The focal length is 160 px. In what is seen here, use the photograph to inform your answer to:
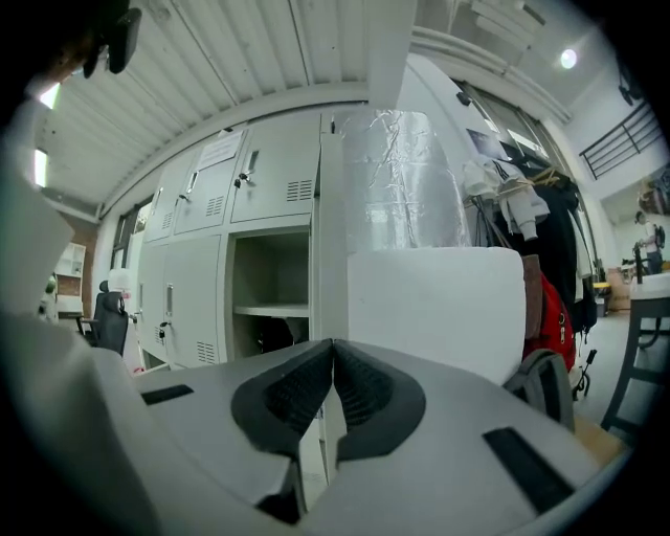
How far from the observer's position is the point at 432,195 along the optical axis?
0.438 metres

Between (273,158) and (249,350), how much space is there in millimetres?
616

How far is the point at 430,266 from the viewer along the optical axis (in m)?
0.294

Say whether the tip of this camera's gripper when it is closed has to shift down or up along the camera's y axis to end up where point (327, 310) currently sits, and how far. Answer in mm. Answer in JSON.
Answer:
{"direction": "up", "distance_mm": 20}

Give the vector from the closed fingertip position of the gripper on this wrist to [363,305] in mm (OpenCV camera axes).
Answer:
(62, 25, 196)

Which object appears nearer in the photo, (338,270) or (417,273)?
(338,270)

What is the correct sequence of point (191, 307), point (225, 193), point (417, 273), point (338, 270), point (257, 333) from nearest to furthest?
point (338, 270) → point (417, 273) → point (191, 307) → point (225, 193) → point (257, 333)

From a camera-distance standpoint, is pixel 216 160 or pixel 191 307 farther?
pixel 216 160

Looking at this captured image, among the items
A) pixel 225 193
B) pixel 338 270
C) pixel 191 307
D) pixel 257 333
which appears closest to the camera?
pixel 338 270

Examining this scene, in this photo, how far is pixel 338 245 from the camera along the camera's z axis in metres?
0.121

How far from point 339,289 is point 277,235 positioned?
40.4 centimetres

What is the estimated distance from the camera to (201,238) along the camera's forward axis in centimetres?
40.6

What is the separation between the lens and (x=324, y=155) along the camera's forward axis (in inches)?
5.21

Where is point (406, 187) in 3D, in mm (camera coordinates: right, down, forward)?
(219, -239, 438)

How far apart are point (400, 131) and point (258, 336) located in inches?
36.73

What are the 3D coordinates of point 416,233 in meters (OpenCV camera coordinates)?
(0.226, -0.088, 0.413)

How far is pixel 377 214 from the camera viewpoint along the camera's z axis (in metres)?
0.411

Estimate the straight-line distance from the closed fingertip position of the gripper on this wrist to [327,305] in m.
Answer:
0.025

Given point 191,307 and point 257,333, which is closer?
point 191,307

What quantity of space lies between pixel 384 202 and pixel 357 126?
1.111 ft

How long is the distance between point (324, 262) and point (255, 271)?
0.476m

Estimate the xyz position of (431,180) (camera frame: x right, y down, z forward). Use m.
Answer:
(0.323, -0.285, 0.449)

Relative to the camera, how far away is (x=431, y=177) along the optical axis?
0.451 meters

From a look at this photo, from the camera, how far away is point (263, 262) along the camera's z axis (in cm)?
55.4

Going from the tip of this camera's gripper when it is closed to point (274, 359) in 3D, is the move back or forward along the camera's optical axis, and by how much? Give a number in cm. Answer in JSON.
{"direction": "back", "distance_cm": 3.1}

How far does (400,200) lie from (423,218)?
86 millimetres

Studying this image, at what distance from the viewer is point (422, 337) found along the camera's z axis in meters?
0.278
